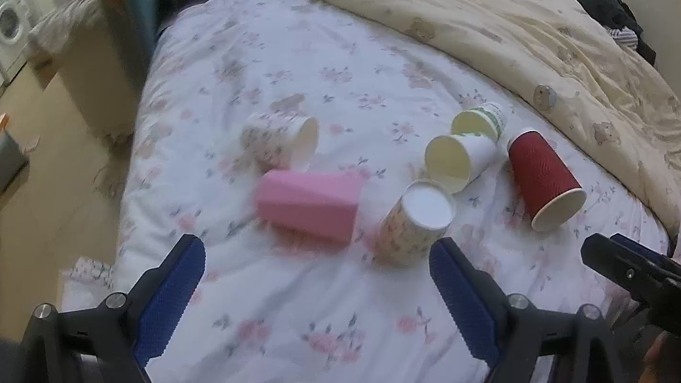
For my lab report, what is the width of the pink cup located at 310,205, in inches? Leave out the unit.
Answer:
2.3
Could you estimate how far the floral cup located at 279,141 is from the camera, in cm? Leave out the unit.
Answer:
30.4
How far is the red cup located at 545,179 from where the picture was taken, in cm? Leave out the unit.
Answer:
27.8
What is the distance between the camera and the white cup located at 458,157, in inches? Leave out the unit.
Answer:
12.0
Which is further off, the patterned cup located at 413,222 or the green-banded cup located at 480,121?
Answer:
green-banded cup
